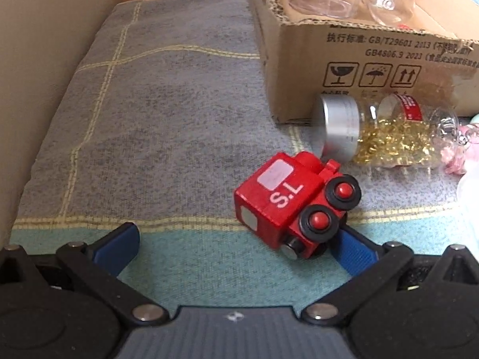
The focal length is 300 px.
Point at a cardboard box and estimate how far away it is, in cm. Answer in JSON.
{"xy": [459, 58], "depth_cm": 14.8}
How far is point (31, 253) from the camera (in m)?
0.141
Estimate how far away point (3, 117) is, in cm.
15.5
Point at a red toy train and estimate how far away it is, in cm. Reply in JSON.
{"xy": [296, 201], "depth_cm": 13.0}
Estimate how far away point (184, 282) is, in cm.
13.6
